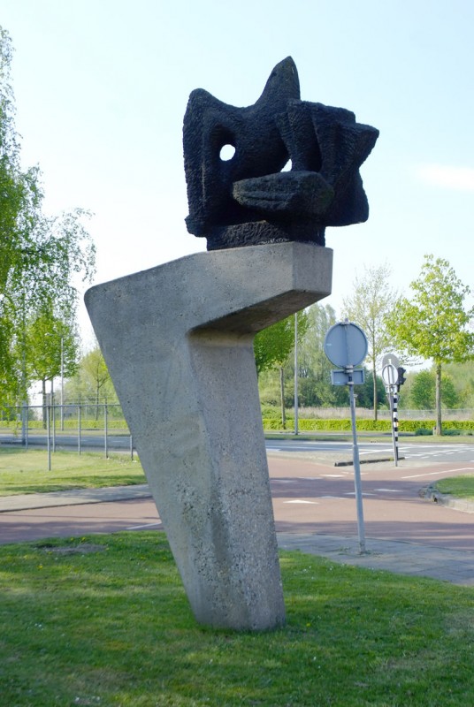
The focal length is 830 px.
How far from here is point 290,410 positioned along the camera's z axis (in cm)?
7225

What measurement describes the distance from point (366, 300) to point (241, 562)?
44158 millimetres

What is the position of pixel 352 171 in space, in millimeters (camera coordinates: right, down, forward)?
(874, -1376, 6262)

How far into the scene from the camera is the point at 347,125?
603cm

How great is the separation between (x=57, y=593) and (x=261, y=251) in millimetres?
3776

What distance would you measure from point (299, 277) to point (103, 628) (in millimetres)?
2996

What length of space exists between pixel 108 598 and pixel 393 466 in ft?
62.6

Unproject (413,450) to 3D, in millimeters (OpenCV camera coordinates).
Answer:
(6911, 3793, 32406)

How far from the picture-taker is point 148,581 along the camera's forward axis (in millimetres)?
8133

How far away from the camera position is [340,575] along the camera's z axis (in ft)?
27.9

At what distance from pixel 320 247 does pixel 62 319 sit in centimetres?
1579

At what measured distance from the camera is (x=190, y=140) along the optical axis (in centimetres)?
668

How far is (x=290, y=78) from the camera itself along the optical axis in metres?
6.46

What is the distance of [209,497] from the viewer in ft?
19.9

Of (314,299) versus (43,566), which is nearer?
(314,299)

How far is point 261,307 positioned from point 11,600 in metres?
3.51

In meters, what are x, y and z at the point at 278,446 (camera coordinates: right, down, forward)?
(1.81, 4.10, 36.34)

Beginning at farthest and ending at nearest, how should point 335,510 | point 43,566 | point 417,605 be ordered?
1. point 335,510
2. point 43,566
3. point 417,605

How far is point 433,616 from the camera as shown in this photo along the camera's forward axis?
21.6ft

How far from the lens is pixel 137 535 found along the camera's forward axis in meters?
11.6

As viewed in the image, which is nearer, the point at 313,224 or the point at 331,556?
the point at 313,224

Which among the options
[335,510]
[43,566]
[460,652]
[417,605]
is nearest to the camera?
[460,652]

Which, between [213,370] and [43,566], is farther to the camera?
[43,566]
